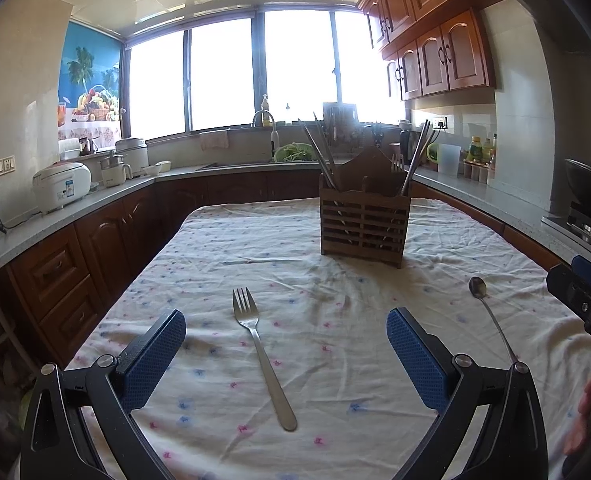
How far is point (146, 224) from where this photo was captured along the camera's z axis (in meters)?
1.234

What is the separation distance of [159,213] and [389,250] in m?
1.453

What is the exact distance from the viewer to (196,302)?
299 millimetres

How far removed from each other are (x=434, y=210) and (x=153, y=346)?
2.407ft

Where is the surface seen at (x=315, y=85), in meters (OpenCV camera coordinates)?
(0.184, -1.308, 1.771)

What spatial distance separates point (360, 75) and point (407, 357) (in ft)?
7.505

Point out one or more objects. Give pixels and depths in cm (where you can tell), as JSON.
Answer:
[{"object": "stove", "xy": [589, 221]}, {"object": "steel fork", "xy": [262, 350], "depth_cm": 22.7}, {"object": "table", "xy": [217, 257], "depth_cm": 41.9}, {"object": "rice cooker", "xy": [60, 187]}, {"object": "wooden slatted utensil holder", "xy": [365, 227], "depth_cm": 37.8}]

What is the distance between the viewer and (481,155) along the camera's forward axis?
1.019 metres

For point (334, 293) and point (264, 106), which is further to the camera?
point (264, 106)

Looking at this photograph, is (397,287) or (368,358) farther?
(397,287)

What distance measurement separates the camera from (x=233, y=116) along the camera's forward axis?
186.4cm

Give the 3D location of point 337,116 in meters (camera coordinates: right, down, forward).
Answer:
(0.306, -0.874, 1.558)

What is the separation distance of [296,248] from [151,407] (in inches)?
13.79

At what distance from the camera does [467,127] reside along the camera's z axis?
1.143 meters

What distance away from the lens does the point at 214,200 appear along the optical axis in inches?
54.58

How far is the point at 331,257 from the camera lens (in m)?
0.414

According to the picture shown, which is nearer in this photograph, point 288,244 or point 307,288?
point 307,288

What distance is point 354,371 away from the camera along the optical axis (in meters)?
0.199
